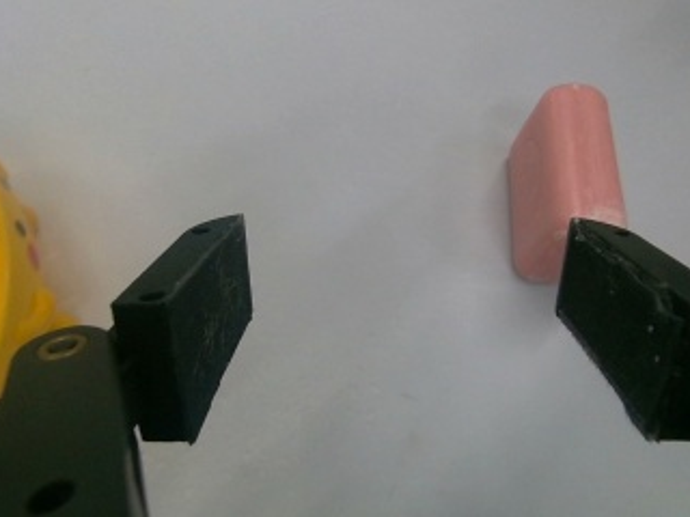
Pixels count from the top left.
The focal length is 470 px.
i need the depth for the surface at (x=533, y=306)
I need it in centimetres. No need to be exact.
Along the camera's viewing axis, the surface at (x=533, y=306) is 21 cm out.

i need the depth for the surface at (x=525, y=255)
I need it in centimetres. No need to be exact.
Along the camera's viewing axis, the surface at (x=525, y=255) is 20 cm out.

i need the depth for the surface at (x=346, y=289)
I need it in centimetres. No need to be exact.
Along the camera's viewing axis, the surface at (x=346, y=289) is 21 cm out.

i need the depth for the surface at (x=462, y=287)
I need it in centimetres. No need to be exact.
Along the camera's viewing axis, the surface at (x=462, y=287) is 21 cm out.

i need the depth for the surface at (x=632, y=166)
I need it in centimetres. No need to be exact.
Along the camera's viewing axis, the surface at (x=632, y=166) is 24 cm out.

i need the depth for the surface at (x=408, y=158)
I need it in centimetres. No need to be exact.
Along the camera's viewing axis, the surface at (x=408, y=158) is 24 cm out.

